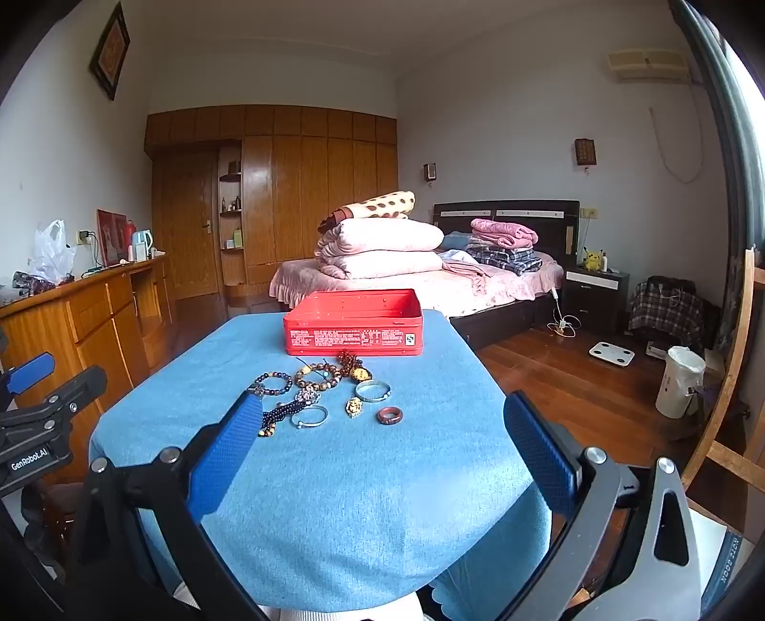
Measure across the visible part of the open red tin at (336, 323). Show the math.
Physical size ≈ 24.7 cm
Endpoints: (283, 324), (423, 322)
Size in the image = √((423 - 283)² + (324 - 322)²) = 140 px
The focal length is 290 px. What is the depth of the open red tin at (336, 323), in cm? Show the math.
Depth = focal length × physical size / size in the image = 290 × 24.7 / 140 = 51.2 cm
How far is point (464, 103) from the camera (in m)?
2.809
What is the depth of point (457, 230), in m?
3.358
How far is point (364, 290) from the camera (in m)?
0.716
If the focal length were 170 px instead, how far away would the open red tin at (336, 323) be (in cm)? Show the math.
Depth = focal length × physical size / size in the image = 170 × 24.7 / 140 = 30.0 cm
